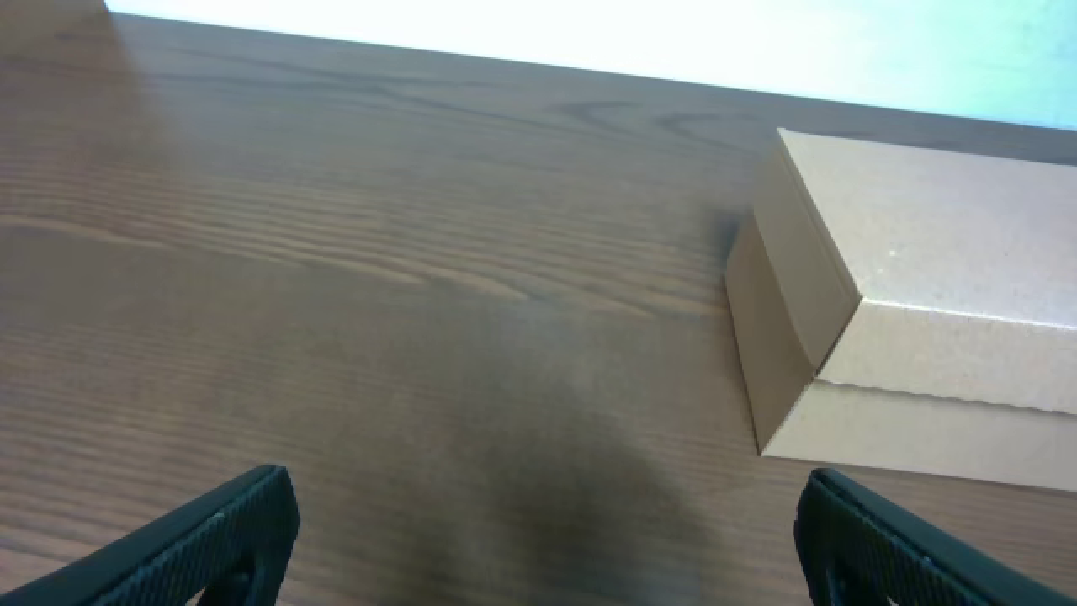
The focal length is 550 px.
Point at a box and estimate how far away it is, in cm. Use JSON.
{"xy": [902, 271], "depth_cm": 19.7}
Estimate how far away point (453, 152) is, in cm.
43.5
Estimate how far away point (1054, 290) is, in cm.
19.7
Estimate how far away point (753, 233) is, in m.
0.30
